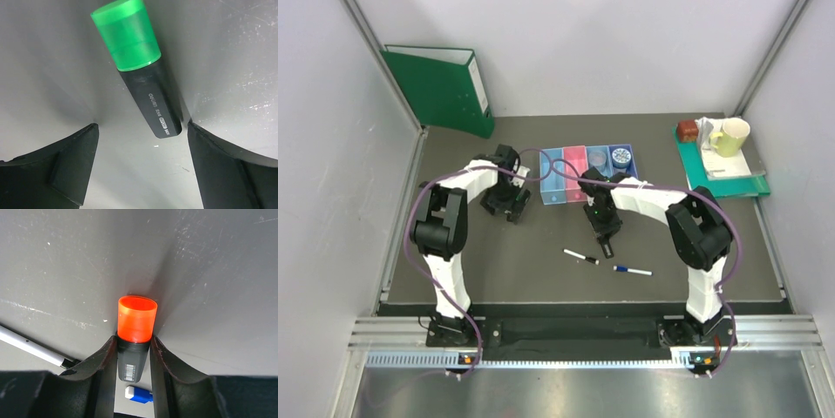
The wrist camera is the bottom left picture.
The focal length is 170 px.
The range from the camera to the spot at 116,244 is 9.8 centimetres.
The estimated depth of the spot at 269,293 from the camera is 11.7 centimetres.
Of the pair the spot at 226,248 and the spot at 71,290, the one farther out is the spot at 71,290.
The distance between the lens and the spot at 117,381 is 20.5 centimetres.
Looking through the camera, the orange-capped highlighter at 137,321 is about 11.6 centimetres away.
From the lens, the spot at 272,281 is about 11.0 centimetres away.
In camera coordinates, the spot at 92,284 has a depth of 11.7 centimetres.
